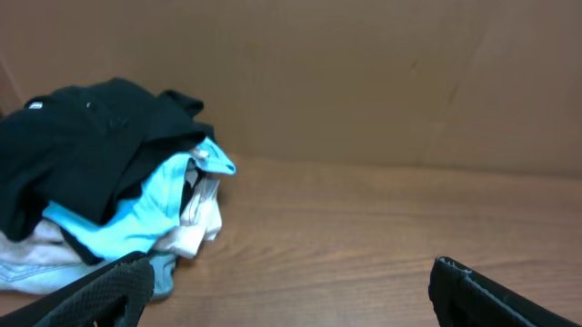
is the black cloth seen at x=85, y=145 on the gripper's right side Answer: No
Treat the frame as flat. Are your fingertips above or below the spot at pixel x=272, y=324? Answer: Above
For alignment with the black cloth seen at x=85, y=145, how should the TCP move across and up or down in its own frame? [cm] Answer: 22.6cm left; 5.1cm down
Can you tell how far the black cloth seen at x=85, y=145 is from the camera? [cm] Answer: 32.1cm
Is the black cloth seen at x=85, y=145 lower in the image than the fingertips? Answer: No
